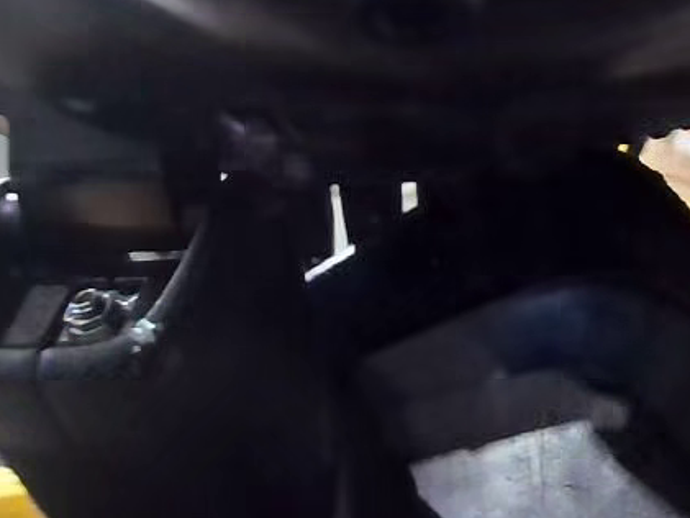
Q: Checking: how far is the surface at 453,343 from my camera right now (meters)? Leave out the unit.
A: 0.092
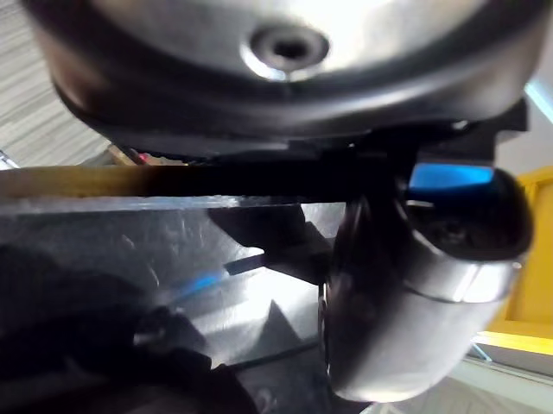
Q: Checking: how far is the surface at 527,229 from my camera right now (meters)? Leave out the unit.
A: 0.061
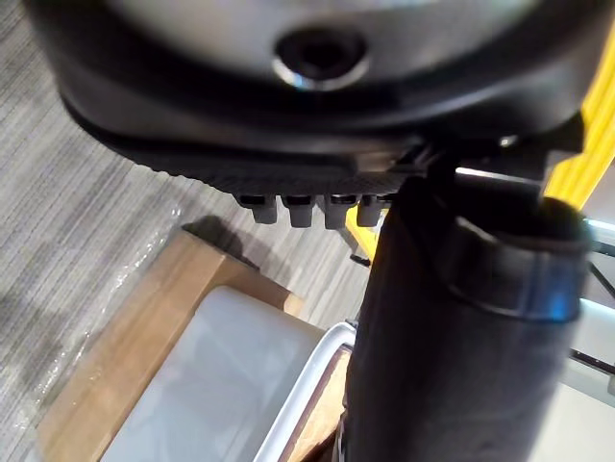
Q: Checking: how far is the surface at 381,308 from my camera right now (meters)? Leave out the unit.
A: 0.062
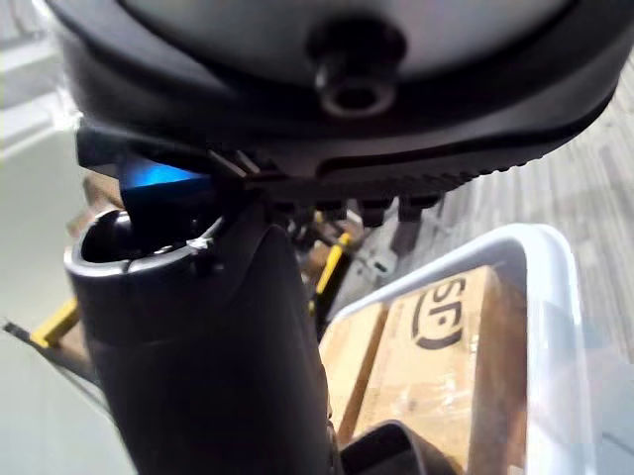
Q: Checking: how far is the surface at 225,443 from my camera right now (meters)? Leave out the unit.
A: 0.061
